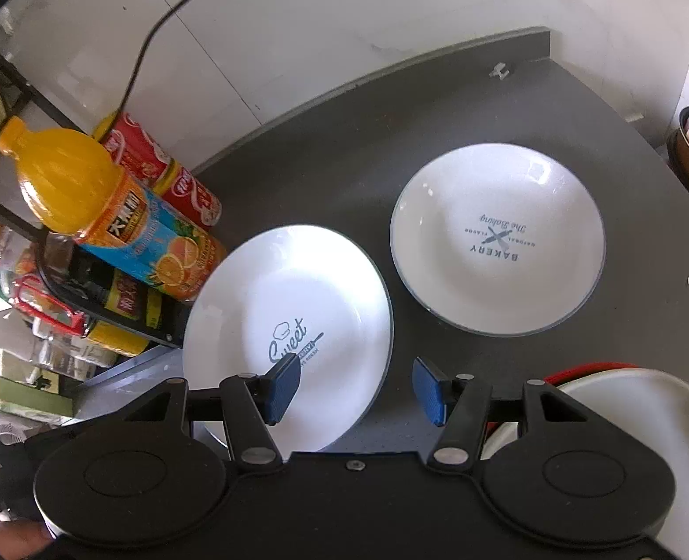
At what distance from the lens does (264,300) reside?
318 millimetres

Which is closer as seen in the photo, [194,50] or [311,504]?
[311,504]

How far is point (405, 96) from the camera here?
36.2 centimetres

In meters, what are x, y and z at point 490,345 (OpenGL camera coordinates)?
(0.113, -0.051, -0.231)

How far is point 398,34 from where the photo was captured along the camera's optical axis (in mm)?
303

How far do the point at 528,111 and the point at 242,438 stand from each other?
41.1 cm

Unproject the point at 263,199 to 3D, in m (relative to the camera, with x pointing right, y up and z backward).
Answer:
(-0.101, 0.099, -0.389)

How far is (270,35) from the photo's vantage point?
27.5cm

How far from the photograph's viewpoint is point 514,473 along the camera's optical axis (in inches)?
1.81

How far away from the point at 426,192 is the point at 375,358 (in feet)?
0.498

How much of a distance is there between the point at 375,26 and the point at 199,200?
29.9 cm

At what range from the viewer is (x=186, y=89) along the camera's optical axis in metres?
0.298

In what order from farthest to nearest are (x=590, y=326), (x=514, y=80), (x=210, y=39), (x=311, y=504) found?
(x=514, y=80) > (x=210, y=39) > (x=590, y=326) > (x=311, y=504)

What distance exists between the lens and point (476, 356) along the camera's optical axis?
9.15 inches

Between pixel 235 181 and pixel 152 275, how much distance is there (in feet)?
0.631

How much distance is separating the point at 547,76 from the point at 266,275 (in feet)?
1.450

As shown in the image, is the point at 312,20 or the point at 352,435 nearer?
the point at 352,435

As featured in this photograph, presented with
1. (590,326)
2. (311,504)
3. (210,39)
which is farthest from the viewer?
(210,39)

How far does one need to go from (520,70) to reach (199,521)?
1.686 ft

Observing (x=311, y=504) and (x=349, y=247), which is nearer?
(x=311, y=504)

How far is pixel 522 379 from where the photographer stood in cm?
21.1

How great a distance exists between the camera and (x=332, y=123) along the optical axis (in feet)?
1.255

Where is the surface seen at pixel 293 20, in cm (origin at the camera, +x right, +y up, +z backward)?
(-5.8, 27.8, -26.5)
